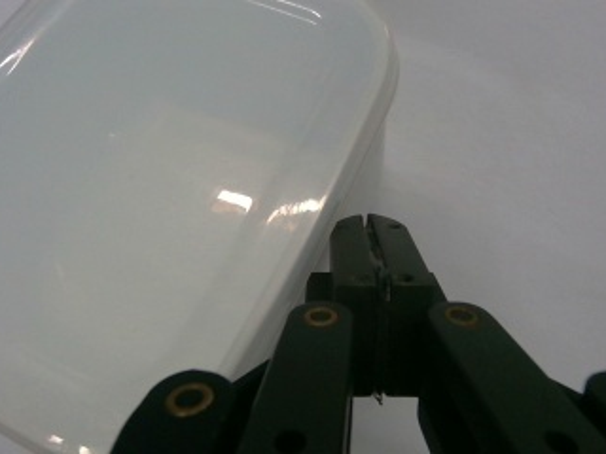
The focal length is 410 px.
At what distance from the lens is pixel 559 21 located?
7.49 inches

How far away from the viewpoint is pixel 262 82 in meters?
0.193

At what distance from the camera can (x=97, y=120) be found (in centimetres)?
19.5

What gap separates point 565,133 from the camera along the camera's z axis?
173 mm

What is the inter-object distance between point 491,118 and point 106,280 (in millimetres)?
179

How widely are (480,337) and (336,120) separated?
0.438 ft

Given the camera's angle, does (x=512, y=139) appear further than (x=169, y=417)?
Yes

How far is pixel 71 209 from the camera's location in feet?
0.605

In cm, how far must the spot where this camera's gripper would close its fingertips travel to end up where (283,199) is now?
7.0

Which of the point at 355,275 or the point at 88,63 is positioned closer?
the point at 355,275

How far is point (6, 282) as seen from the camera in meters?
0.177

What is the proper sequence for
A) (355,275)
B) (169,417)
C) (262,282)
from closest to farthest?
(169,417) < (355,275) < (262,282)

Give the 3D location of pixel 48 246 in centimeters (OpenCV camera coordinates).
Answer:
(-10.7, 0.8, 18.0)

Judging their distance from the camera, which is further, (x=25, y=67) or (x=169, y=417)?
(x=25, y=67)

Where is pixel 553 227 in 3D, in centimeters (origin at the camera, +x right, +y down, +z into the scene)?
(10.2, 0.0, 16.1)

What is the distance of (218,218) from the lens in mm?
176

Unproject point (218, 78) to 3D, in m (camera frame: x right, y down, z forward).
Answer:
(-0.039, -0.070, 0.195)

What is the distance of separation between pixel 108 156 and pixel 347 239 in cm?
13.3

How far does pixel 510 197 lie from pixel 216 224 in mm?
123

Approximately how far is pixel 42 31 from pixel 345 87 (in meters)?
0.154

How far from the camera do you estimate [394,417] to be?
150 millimetres

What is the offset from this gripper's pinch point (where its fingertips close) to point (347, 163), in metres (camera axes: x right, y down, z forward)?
(0.003, -0.033, 0.062)

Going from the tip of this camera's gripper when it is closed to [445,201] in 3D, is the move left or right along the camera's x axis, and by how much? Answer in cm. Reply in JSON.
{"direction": "right", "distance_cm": 4.3}

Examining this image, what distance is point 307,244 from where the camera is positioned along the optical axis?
0.542ft

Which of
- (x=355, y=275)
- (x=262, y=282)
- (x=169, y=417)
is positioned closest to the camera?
(x=169, y=417)

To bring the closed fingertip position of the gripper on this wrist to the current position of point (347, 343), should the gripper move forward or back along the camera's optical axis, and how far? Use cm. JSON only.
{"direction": "back", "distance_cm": 4.6}
